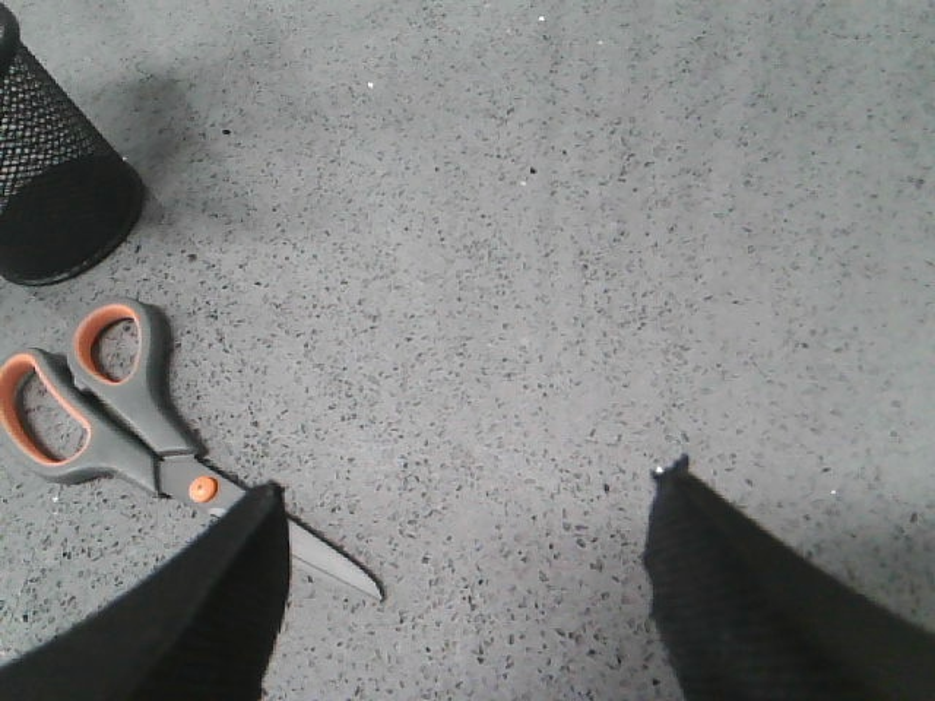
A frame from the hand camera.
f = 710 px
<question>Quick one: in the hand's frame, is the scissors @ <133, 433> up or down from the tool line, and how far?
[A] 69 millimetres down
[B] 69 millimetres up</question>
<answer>A</answer>
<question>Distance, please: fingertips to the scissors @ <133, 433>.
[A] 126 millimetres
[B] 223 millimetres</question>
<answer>B</answer>
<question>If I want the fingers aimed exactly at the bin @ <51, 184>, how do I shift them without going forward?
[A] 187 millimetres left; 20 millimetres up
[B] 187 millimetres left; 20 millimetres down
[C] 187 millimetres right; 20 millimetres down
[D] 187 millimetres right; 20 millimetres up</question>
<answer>A</answer>
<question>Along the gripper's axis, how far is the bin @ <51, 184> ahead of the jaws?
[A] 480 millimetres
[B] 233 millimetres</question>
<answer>B</answer>
